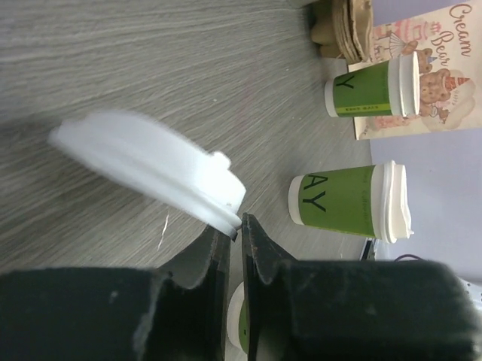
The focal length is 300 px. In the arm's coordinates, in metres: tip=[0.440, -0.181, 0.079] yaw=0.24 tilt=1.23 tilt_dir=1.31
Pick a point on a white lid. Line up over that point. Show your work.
White lid: at (208, 192)
Going straight down, the gripper lands at: (152, 216)
Gap right in the image: about -0.034 m (measured parallel to the ground, though from here the point appears right of the landing spot)
Gap up in the image: about 0.010 m
Image right, in the arm's axes = (cos(yaw), sin(yaw)) = (cos(0.24), sin(0.24)) = (0.971, 0.238)
Image up, in the arm's axes = (-sin(yaw), cos(yaw)) = (-0.238, 0.971)
Move = gap right * image right + gap up * image up = -0.034 * (0.971, 0.238) + 0.010 * (-0.238, 0.971) = (-0.035, 0.002) m
Goal = tip + move = (0.440, -0.181) + (-0.035, 0.002) = (0.405, -0.179) m
Distance to move = sqrt((-0.035)^2 + 0.002^2) = 0.035 m
Already lined up (within 0.02 m)? 0.035 >= 0.02, so no
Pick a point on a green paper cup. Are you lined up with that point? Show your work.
Green paper cup: at (360, 201)
Going straight down, the gripper lands at: (152, 216)
Gap right in the image: about 0.190 m
Gap up in the image: about 0.014 m
Image right, in the arm's axes = (cos(yaw), sin(yaw)) = (cos(0.24), sin(0.24)) = (0.971, 0.238)
Image up, in the arm's axes = (-sin(yaw), cos(yaw)) = (-0.238, 0.971)
Move = gap right * image right + gap up * image up = 0.190 * (0.971, 0.238) + 0.014 * (-0.238, 0.971) = (0.181, 0.059) m
Goal = tip + move = (0.440, -0.181) + (0.181, 0.059) = (0.621, -0.122) m
Distance to move = sqrt(0.181^2 + 0.059^2) = 0.190 m
Lined up (within 0.02 m)? 0.190 >= 0.02, so no
